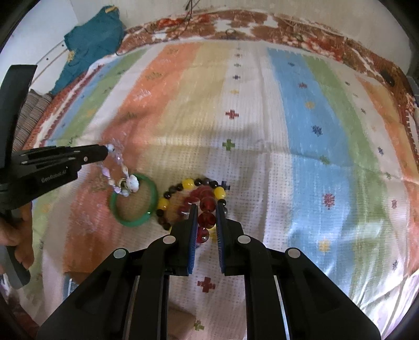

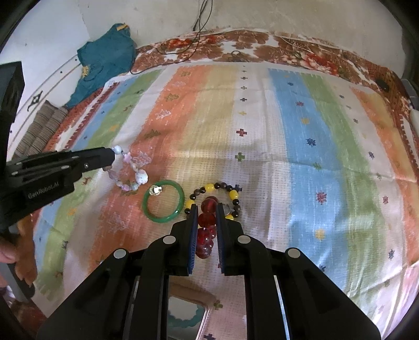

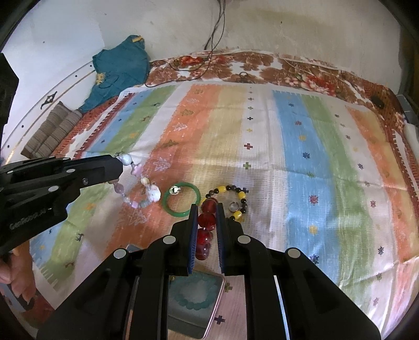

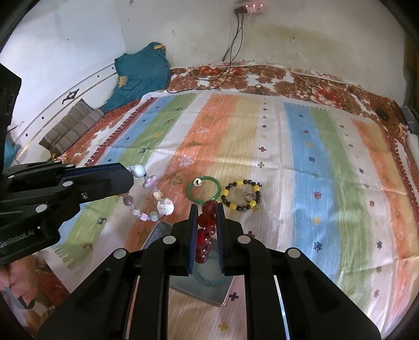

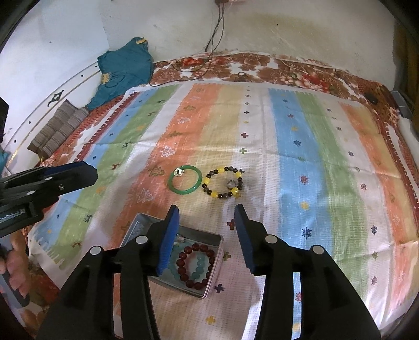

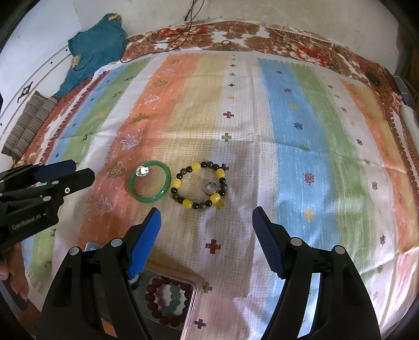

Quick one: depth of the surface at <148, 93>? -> 36.2 centimetres
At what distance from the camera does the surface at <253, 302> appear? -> 14.4 centimetres
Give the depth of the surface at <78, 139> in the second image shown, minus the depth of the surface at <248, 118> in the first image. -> 16.7 centimetres
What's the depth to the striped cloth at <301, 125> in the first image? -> 21.8 centimetres
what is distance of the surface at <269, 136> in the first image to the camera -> 21.1 centimetres
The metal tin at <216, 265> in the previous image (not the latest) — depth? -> 18.2 centimetres
